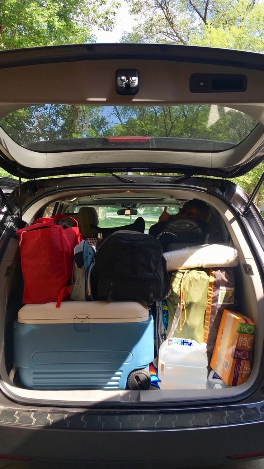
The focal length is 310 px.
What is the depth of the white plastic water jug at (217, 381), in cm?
177.5
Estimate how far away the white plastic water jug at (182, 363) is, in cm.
181.7
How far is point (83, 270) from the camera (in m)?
1.743
